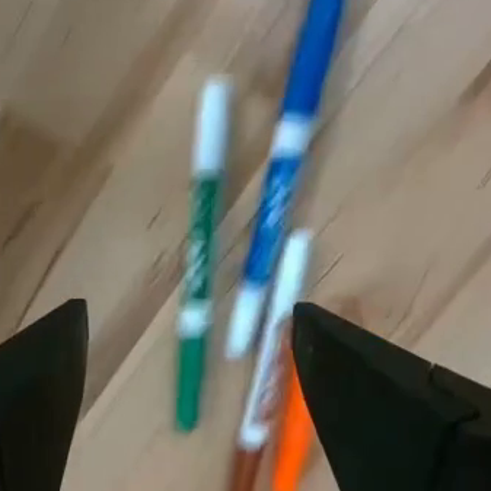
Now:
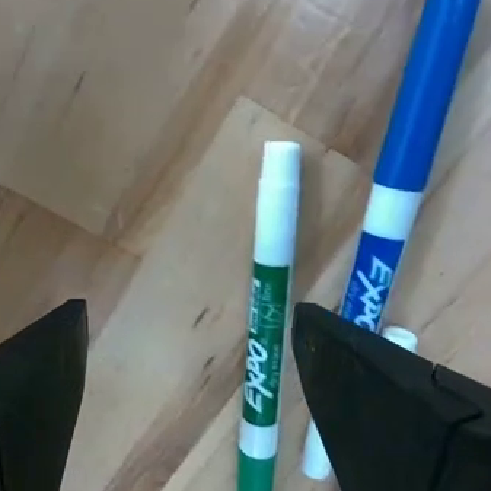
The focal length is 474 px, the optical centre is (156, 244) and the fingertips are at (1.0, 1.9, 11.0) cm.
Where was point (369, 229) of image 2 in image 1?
[277, 154]
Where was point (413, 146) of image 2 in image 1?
[305, 92]
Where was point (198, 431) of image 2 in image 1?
[147, 321]
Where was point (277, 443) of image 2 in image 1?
[208, 326]
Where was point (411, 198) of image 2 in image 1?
[305, 129]
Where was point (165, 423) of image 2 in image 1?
[121, 314]
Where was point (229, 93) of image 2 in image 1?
[178, 49]
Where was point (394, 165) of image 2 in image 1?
[293, 108]
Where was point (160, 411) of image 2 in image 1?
[117, 305]
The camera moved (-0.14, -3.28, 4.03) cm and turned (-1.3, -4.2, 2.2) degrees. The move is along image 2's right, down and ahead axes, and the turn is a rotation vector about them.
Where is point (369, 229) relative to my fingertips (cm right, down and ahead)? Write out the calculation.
Same point in image 1: (277, 154)
Lens distortion: small
Corrected for the turn = (277, 154) rotated by (1.3, 4.2, -2.2) degrees = (312, 135)
Parallax in y = 135 − 229 = -94 px
Pixels from centre = 135 − 244 = -109 px
Depth = (focal length × move down − pixels from centre × move ahead) ÷ parallax = (474 × (-3.28) − (-109) × 4.03) ÷ (-94) = (-1554.72 − (-439.27)) ÷ (-94) = -1115.45 ÷ (-94) = 11.9 cm
Right of the camera = (x − centre x) × depth ÷ focal length = (369 − 156) × 11.9 ÷ 474 = 5.3 cm
Down from the camera = (y − centre y) × depth ÷ focal length = (229 − 244) × 11.9 ÷ 474 = -0.4 cm
Offset = (right, down, depth) − fingertips = (5.3, -0.4, 11.9) − (1.0, 1.9, 11.0) = (4.3, -2.3, 0.9) cm
Between the fingers? no
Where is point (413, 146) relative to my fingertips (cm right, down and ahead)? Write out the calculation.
Same point in image 1: (305, 92)
Lens distortion: small
Corrected for the turn = (305, 92) rotated by (1.3, 4.2, -2.2) degrees = (339, 69)
Parallax in y = 69 − 146 = -77 px
Pixels from centre = 69 − 244 = -175 px
Depth = (focal length × move down − pixels from centre × move ahead) ÷ parallax = (474 × (-3.28) − (-175) × 4.03) ÷ (-77) = (-1554.72 − (-705.25)) ÷ (-77) = -849.47 ÷ (-77) = 11.0 cm
Right of the camera = (x − centre x) × depth ÷ focal length = (413 − 156) × 11.0 ÷ 474 = 6.0 cm
Down from the camera = (y − centre y) × depth ÷ focal length = (146 − 244) × 11.0 ÷ 474 = -2.3 cm
Offset = (right, down, depth) − fingertips = (6.0, -2.3, 11.0) − (1.0, 1.9, 11.0) = (5.0, -4.2, 0.0) cm
Between the fingers? no
